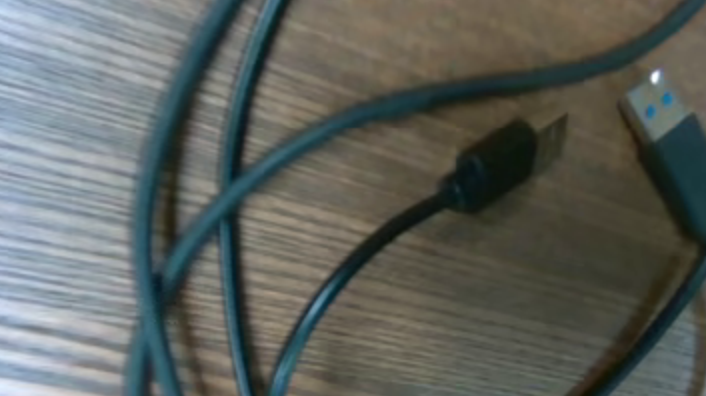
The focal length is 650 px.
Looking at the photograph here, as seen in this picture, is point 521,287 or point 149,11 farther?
point 521,287

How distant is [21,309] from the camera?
0.138m

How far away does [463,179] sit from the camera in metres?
0.132

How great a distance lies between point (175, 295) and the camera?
0.465 feet

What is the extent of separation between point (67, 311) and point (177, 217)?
29 millimetres

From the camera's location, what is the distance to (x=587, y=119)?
0.481ft

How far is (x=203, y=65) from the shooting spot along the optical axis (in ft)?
0.438

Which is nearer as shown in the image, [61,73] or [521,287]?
[61,73]

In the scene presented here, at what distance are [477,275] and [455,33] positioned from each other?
55mm

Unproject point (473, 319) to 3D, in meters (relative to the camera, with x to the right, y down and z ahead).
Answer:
(0.029, 0.029, 0.152)

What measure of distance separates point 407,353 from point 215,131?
0.065m

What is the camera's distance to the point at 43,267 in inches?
5.42

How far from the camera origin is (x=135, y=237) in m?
0.136

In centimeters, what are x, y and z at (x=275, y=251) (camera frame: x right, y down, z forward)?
(-1.6, 1.1, 14.3)

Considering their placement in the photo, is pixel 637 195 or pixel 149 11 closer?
pixel 149 11

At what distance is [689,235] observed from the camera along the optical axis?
156mm

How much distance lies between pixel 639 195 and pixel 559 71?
0.038 metres

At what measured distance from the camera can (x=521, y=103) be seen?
5.67 inches

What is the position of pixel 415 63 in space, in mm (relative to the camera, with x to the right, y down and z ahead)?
(14, -29, 139)

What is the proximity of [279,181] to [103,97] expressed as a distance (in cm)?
3.6

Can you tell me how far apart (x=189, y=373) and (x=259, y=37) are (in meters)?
0.072
